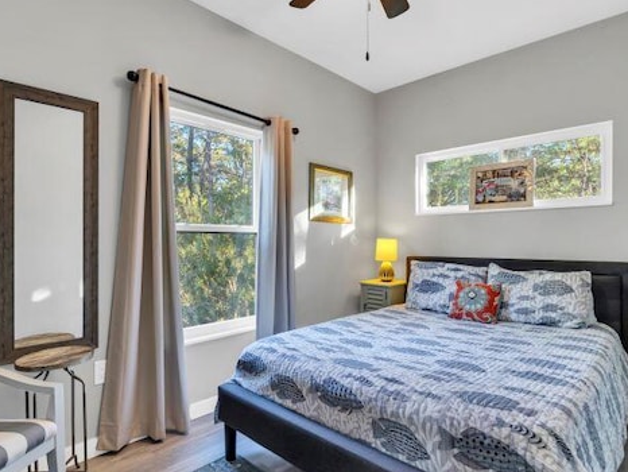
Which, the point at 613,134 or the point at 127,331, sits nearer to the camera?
the point at 127,331

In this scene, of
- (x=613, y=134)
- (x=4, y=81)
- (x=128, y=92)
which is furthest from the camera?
(x=613, y=134)

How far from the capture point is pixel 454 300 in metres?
2.96

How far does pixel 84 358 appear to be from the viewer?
191 centimetres

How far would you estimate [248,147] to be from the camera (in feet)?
10.6

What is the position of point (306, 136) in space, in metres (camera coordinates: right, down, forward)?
(-0.07, -0.88, 3.58)

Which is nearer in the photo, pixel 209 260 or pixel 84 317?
pixel 84 317

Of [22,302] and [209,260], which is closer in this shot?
[22,302]

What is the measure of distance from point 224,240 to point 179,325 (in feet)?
2.57

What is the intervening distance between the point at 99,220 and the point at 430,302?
2.45 metres

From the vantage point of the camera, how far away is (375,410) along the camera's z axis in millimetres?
1550

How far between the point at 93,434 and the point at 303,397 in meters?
1.35

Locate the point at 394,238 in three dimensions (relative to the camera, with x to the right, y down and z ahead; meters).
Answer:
(0.85, 0.03, 4.16)

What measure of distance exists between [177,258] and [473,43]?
9.46ft

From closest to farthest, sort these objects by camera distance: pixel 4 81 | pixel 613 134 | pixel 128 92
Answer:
pixel 4 81
pixel 128 92
pixel 613 134

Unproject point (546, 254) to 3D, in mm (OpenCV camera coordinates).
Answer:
(1879, 155, 3157)

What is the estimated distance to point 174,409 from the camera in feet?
8.10

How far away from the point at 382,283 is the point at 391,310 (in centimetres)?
58

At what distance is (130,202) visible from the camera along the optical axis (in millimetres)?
2353

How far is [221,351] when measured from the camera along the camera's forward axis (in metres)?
2.94

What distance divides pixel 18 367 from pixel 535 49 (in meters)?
4.09

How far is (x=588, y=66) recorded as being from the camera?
3.02m

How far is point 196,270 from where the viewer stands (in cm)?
285
